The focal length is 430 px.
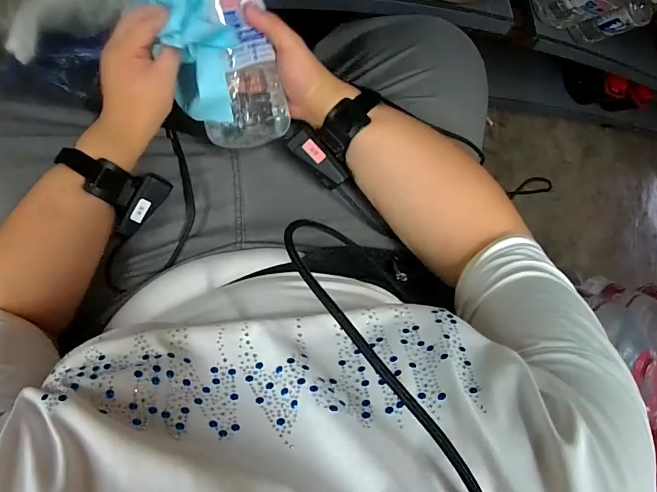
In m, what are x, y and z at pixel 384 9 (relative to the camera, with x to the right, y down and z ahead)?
(0.103, -0.331, 0.549)

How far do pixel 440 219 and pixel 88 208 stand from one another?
13.44 inches

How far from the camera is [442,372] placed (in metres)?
0.24

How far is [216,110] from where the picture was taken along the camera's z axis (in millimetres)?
381

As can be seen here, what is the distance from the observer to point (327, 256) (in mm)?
421

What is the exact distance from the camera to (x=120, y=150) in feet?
1.20

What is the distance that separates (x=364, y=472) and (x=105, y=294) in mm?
339

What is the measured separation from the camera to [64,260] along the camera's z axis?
0.35 meters

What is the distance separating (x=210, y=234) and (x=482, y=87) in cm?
40.1

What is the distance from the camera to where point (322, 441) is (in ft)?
0.67

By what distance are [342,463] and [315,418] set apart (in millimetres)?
32

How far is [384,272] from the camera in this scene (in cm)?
42.6

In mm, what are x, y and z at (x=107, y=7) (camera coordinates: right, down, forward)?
(-251, -302, 419)

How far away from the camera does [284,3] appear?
0.54m

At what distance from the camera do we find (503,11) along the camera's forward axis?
58.9 centimetres

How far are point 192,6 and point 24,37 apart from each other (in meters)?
0.24

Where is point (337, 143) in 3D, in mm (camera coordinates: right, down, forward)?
(12, -104, 435)
